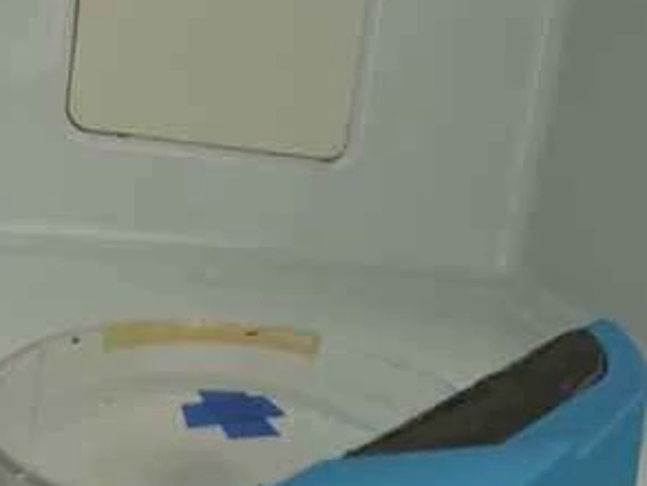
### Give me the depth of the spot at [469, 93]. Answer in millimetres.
Approximately 362 mm.

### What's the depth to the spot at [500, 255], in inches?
14.9 in from the camera.

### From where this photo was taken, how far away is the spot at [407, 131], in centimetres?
Roughly 36.0 cm.

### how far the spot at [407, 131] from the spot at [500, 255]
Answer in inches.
~2.5 in

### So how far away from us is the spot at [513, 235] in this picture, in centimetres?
It's about 37.7 cm away.

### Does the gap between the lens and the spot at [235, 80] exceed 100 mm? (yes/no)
Yes.

